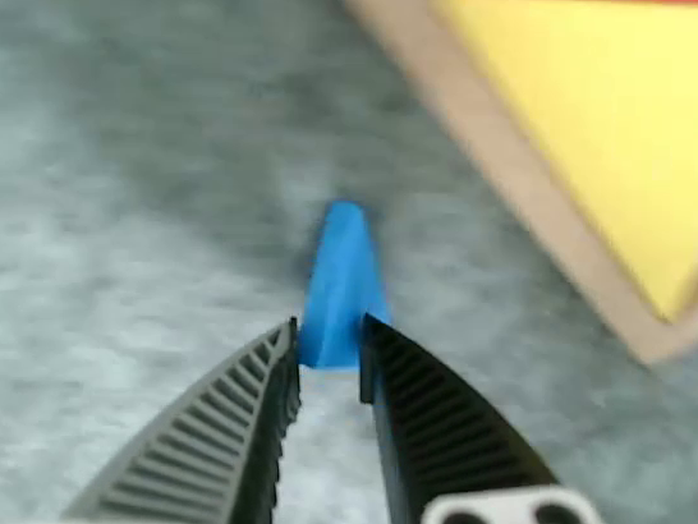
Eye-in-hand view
Seen from the camera, of pixel (97,371) and pixel (272,454) the further one is pixel (97,371).
The camera sees pixel (17,196) at a depth of 12.9 cm.
The range from the camera to pixel (67,32) is 11.2 cm.
